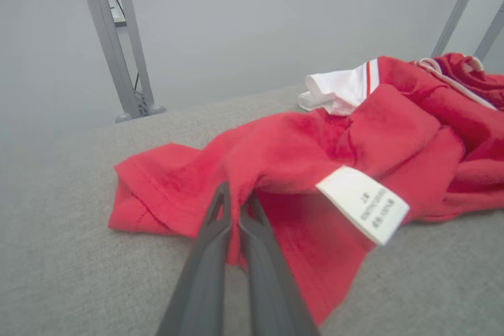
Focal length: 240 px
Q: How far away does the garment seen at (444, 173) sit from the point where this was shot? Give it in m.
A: Estimated at 0.138 m.
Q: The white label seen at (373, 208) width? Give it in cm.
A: Probably around 3.3 cm.
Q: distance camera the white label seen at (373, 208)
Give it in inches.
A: Maybe 3.6 in.
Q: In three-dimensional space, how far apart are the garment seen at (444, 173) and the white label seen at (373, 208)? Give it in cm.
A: About 8.4 cm.
